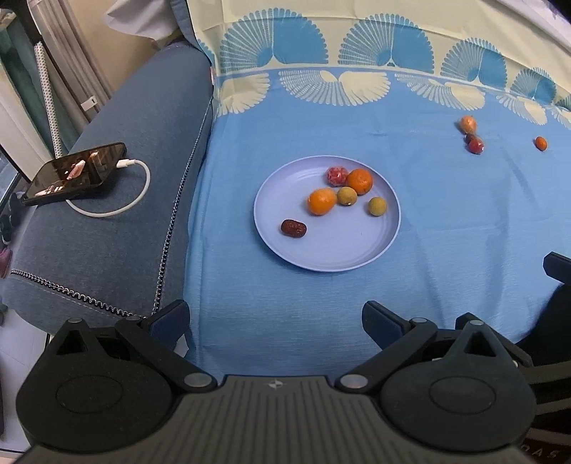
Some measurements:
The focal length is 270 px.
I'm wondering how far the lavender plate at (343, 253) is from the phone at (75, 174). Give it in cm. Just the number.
34.6
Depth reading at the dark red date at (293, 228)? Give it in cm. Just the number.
34.0
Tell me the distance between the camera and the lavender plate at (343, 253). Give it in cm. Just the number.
32.9
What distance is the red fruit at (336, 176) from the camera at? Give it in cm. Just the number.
37.3
